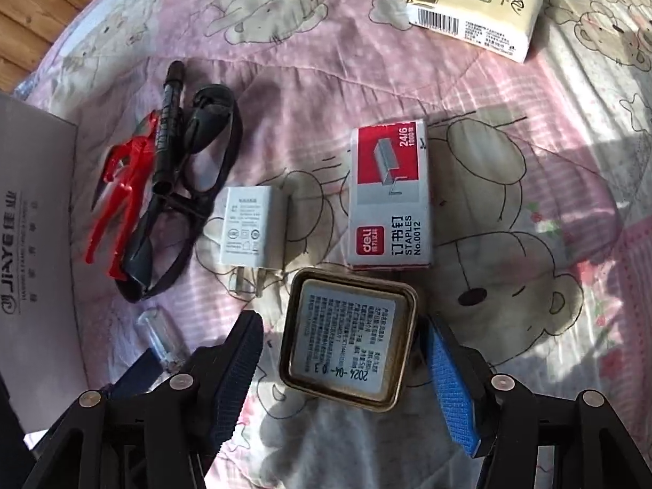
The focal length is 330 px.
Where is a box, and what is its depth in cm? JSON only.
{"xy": [390, 195], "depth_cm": 14.7}
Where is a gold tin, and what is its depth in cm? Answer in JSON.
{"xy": [349, 330], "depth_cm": 11.2}
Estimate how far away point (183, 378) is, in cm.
7.6
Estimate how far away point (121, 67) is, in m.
0.262
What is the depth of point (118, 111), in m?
0.247
